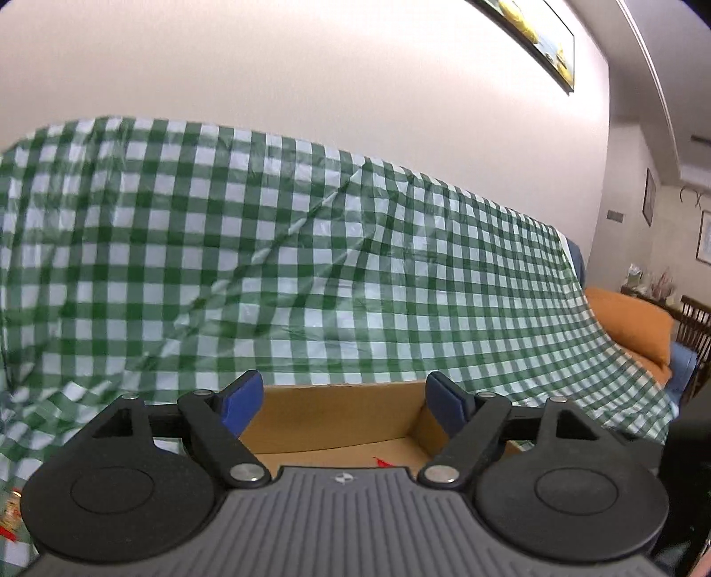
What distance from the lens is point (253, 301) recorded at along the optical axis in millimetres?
516

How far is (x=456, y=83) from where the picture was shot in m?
0.828

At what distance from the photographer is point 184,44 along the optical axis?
0.485m

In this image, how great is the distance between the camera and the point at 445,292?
0.724 m

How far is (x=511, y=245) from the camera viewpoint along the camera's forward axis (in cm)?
89.1

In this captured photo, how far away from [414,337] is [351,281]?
174 mm

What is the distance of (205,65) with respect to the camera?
0.528 metres

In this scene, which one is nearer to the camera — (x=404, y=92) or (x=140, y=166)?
(x=140, y=166)

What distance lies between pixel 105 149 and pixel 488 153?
1.071 m

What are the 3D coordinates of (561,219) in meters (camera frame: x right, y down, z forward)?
(1.038, -0.376, 1.316)

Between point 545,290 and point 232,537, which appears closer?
point 232,537

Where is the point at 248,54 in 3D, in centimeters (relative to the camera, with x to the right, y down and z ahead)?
(-21.5, -53.6, 55.9)

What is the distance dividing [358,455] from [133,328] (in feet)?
1.262

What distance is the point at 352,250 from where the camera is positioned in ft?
2.006

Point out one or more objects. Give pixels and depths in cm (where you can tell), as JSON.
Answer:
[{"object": "box", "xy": [329, 412], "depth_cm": 37.4}, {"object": "orange cushion", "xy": [635, 329]}, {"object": "wooden chair", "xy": [695, 329]}, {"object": "green checked cloth", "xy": [311, 249], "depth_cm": 58.4}]

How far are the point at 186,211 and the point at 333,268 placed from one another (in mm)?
276

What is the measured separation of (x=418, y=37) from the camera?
72.0 centimetres

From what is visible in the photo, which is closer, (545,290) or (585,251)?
(545,290)
